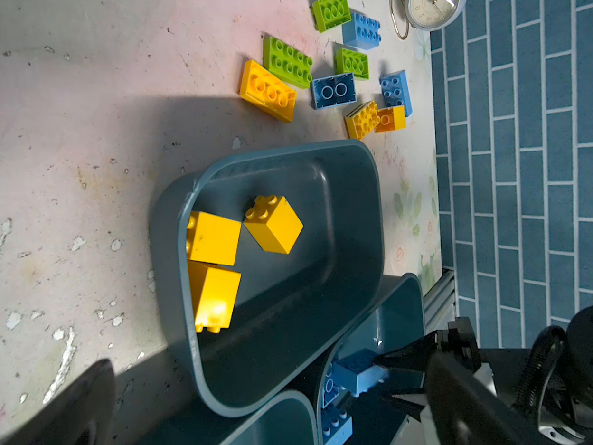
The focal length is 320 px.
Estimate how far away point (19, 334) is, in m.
0.182
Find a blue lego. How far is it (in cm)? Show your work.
Location: (334, 89)
Edge pixels: (313, 94), (354, 87)
Size in pixels = √((354 - 313)² + (94 - 87)²) = 42 px
True size ≈ 4.8 cm
Depth = focal length · true size / size in pixels = 320 · 4.8 / 42 = 36.6 cm
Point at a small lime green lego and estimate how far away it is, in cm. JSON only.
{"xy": [287, 61], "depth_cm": 32.1}
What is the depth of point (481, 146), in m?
0.687
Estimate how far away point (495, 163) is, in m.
0.672
